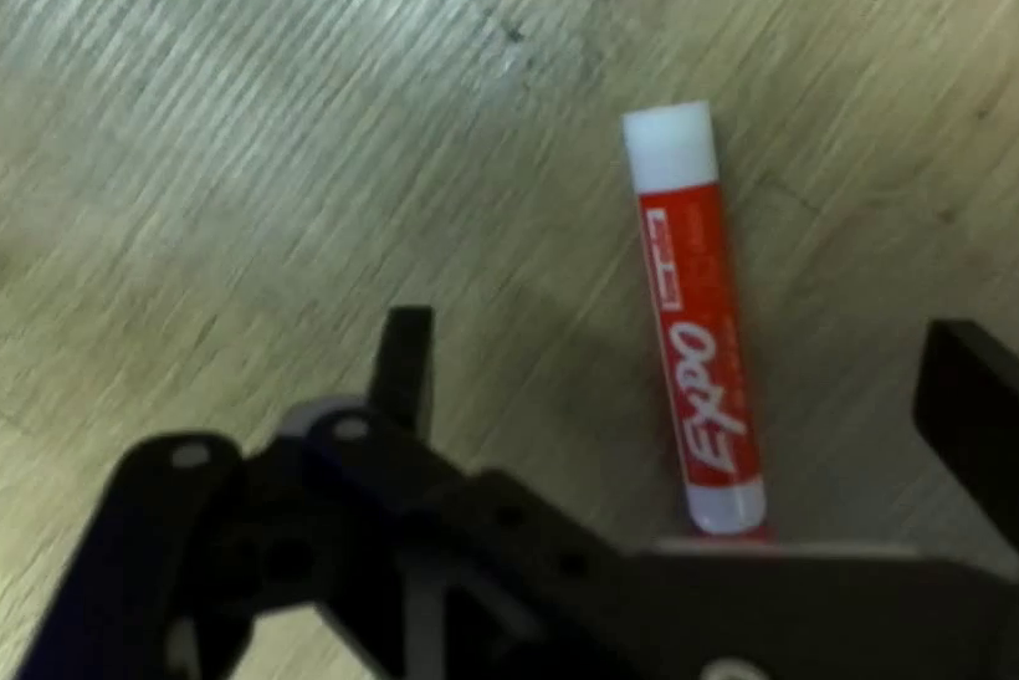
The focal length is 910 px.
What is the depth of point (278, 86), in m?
0.20
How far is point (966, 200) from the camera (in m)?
0.20
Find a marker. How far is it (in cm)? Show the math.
Position in the image: (665, 134)
Endpoints: (657, 328), (736, 316)
Size in pixels = √((736 − 657)² + (328 − 316)²) = 80 px
True size ≈ 1.6 cm
Depth = focal length × true size ÷ size in pixels = 910 × 1.6 ÷ 80 = 18.2 cm
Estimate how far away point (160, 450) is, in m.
0.11
